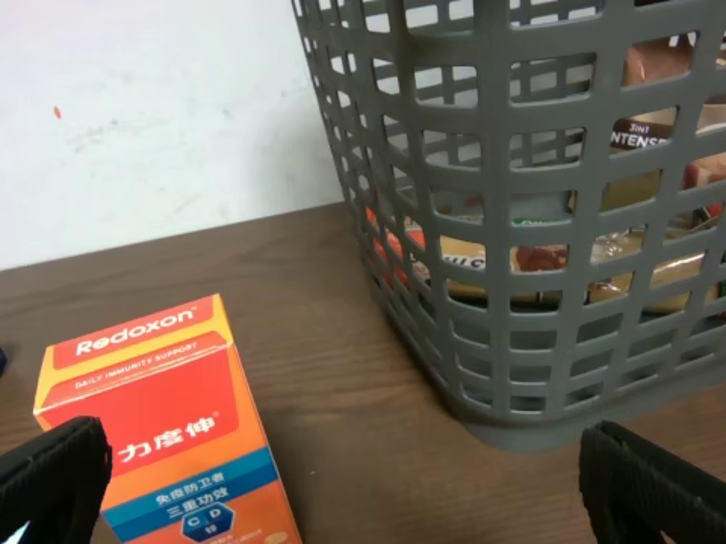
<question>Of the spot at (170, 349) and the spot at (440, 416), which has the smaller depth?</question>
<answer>The spot at (170, 349).</answer>
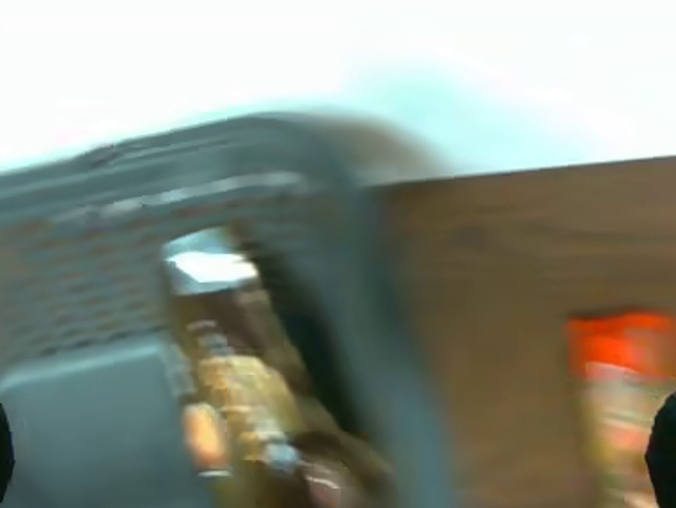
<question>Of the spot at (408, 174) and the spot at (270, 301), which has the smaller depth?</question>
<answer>The spot at (270, 301).</answer>
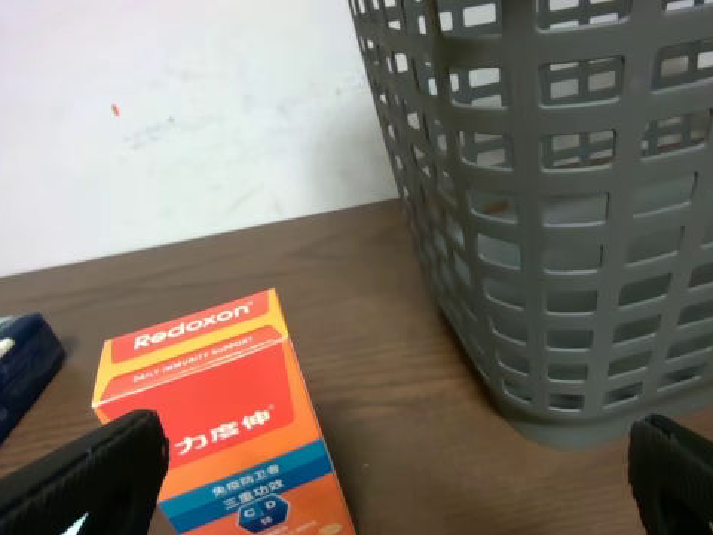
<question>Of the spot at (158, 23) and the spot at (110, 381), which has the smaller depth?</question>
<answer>The spot at (110, 381).</answer>
